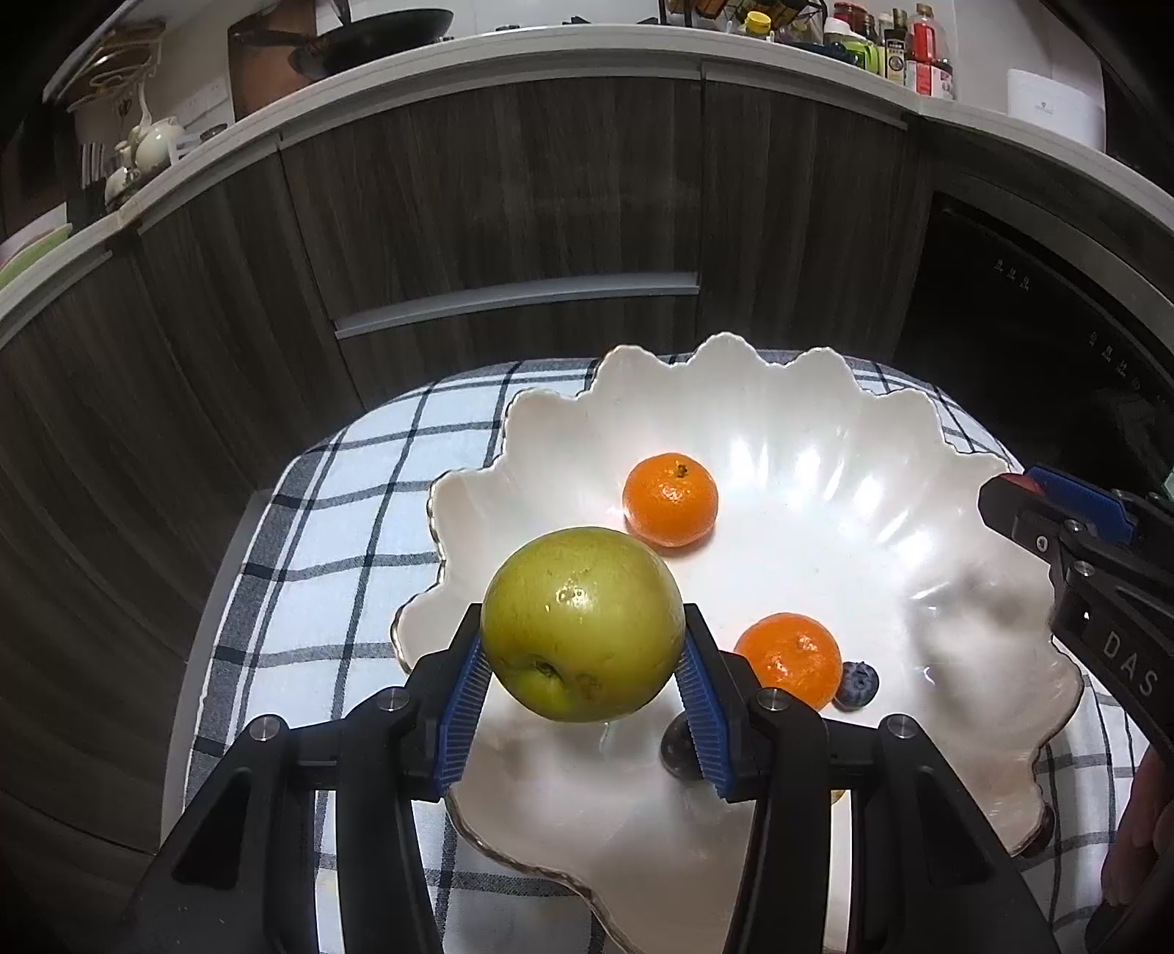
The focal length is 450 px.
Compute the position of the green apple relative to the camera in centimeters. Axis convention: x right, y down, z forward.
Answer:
(0.0, 2.2, 8.6)
